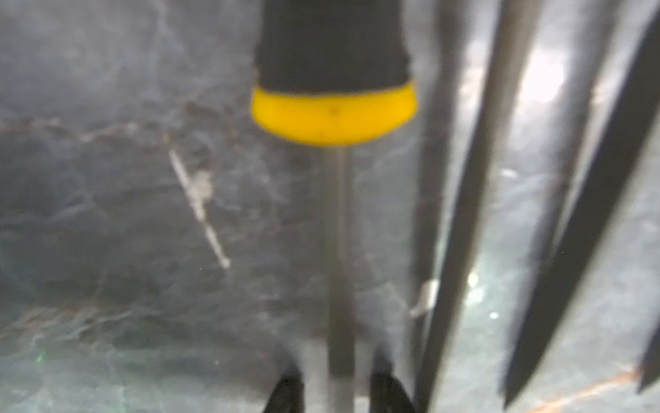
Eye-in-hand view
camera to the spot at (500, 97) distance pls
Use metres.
Close to 0.051 metres.
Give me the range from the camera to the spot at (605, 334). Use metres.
0.091 metres or so.
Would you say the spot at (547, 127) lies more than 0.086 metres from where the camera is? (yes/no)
No
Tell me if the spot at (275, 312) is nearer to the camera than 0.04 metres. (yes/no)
No
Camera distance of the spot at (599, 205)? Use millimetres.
64 millimetres.
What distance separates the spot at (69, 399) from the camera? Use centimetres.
Maybe 9.9 centimetres.
